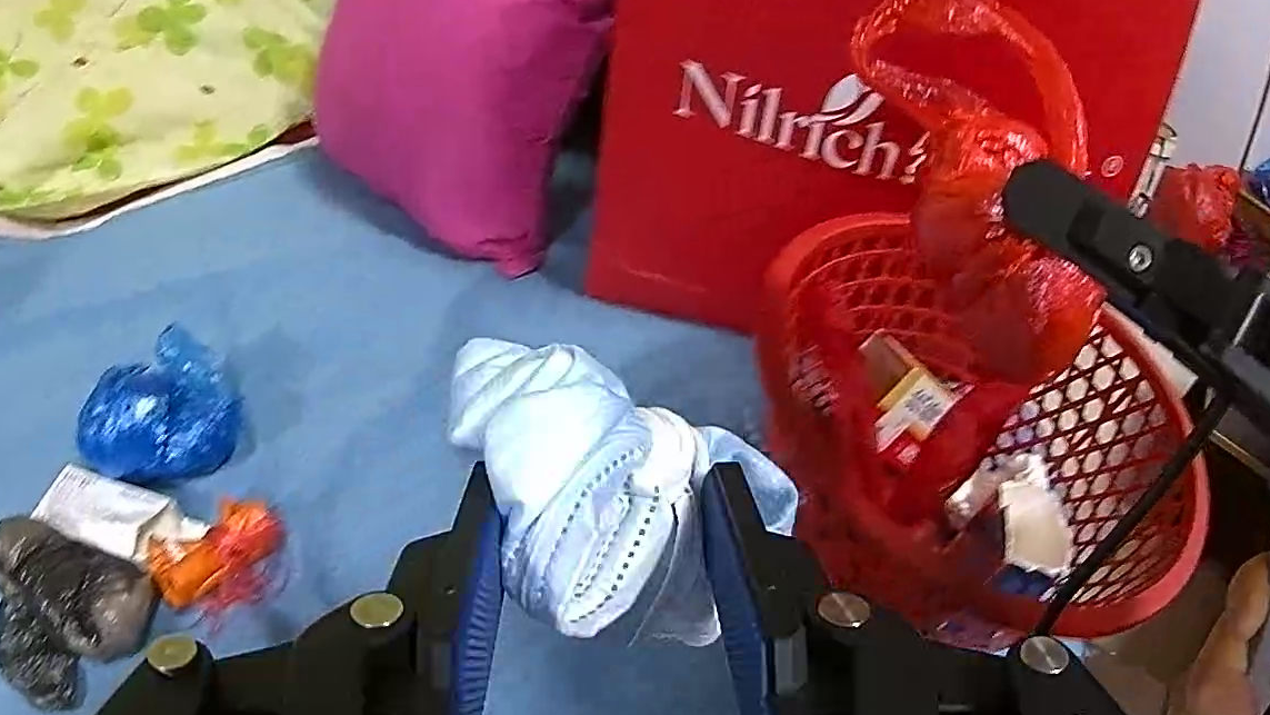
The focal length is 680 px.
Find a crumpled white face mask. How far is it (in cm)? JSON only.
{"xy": [591, 490], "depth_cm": 11.1}
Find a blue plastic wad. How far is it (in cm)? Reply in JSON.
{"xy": [158, 413], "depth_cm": 31.0}
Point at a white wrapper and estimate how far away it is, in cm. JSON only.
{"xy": [97, 507], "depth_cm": 28.3}
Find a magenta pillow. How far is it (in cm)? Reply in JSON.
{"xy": [480, 35], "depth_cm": 45.8}
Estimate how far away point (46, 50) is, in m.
0.618
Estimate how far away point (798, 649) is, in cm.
7.2
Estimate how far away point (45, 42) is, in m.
0.617
